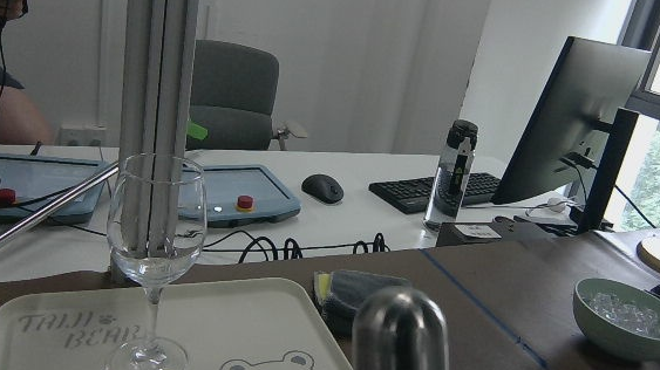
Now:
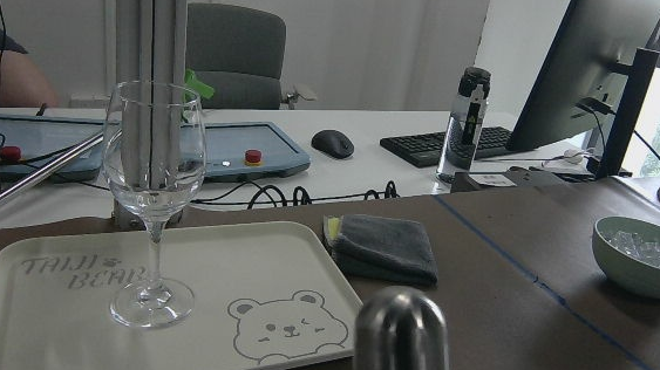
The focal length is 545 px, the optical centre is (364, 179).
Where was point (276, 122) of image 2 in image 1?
[267, 165]
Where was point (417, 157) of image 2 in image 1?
[406, 204]
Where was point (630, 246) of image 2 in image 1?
[608, 309]
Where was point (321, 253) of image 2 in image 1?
[311, 311]
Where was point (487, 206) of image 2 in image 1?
[472, 261]
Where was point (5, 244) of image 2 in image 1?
[4, 300]
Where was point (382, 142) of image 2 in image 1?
[371, 187]
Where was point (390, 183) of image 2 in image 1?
[379, 234]
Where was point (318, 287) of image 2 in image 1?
[308, 347]
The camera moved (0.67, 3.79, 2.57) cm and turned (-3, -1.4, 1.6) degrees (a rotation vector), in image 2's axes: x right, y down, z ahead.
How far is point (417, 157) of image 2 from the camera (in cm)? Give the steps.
In image 1: (406, 204)
Lens distortion: small
Corrected for the turn = (406, 204) rotated by (3, 1.4, -1.6) degrees = (420, 174)
Shift in y = 174 - 157 = 17 px
Pixels from centre = 174 - 179 = -5 px
Depth = (focal length * move down - pixels from centre * move ahead) / shift = (545 * 3.79 - (-5) * 2.57) / 17 = (2065.55 - (-12.85)) / 17 = 2078.4 / 17 = 122.3 cm
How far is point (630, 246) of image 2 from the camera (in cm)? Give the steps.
In image 1: (608, 309)
Lens distortion: small
Corrected for the turn = (608, 309) rotated by (3, 1.4, -1.6) degrees = (625, 273)
Shift in y = 273 - 246 = 27 px
Pixels from centre = 273 - 179 = 94 px
Depth = (focal length * move down - pixels from centre * move ahead) / shift = (545 * 3.79 - 94 * 2.57) / 27 = (2065.55 - 241.58) / 27 = 1823.97 / 27 = 67.6 cm
